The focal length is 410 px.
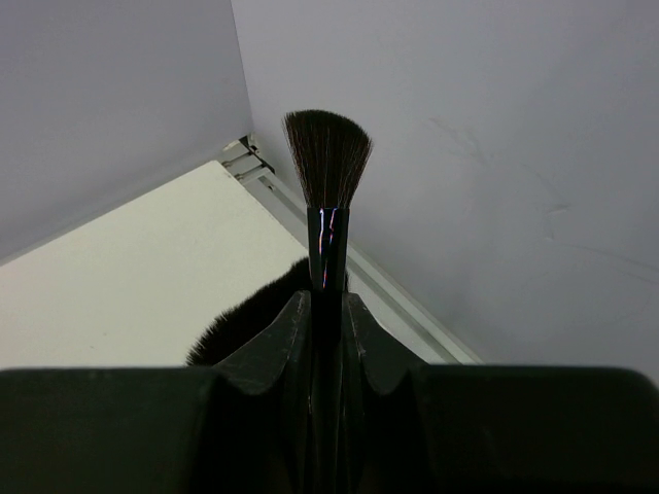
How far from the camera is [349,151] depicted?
140 millimetres

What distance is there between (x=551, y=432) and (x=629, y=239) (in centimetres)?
23.2

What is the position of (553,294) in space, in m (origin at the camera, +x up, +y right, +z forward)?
(-0.033, 0.152, 0.270)

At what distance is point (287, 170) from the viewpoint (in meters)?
0.470

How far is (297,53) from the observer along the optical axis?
35.5 centimetres

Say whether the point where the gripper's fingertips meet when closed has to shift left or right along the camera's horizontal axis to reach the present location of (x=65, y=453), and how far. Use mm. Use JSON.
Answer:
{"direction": "left", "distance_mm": 19}

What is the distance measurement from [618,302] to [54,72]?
17.63 inches

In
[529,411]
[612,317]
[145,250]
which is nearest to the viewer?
[529,411]

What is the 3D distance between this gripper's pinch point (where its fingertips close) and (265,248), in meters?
0.250

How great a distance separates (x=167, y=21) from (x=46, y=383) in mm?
413

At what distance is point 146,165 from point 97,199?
6.4 cm

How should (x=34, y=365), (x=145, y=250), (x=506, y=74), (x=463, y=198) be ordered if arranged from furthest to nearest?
1. (x=145, y=250)
2. (x=34, y=365)
3. (x=463, y=198)
4. (x=506, y=74)

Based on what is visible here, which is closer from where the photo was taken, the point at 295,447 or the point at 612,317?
the point at 295,447

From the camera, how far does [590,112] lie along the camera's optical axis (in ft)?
0.640

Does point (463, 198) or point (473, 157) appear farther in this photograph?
point (463, 198)

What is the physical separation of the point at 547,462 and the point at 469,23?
0.243 meters

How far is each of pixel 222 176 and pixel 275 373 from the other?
0.406m

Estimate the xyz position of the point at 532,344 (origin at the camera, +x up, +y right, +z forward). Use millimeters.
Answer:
(-76, 158, 307)

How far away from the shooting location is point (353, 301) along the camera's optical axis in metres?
0.131

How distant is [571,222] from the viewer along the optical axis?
0.233m

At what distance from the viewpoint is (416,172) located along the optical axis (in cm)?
31.5

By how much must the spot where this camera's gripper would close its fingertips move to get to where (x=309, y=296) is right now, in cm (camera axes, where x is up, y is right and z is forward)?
(0.3, -0.6, -1.2)

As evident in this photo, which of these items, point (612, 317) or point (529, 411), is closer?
point (529, 411)

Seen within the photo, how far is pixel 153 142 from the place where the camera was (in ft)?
1.434

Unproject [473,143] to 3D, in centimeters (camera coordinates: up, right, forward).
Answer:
(6.5, 9.5, 25.9)

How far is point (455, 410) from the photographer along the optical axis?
31mm

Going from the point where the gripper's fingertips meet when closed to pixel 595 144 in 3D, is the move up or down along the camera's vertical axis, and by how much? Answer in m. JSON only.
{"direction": "up", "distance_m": 0.071}
